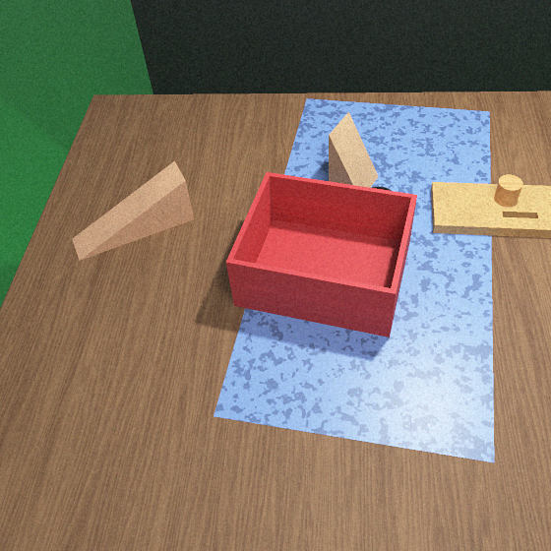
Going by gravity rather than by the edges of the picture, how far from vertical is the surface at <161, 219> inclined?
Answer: 0°
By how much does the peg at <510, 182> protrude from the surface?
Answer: 1.0 inches
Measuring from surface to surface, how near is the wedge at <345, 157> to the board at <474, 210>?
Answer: 2.7 inches
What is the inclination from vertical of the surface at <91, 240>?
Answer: 66°
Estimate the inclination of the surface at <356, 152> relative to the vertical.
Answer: 28°
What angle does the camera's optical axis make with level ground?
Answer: 50°
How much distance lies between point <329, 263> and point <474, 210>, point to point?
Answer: 7.5 inches
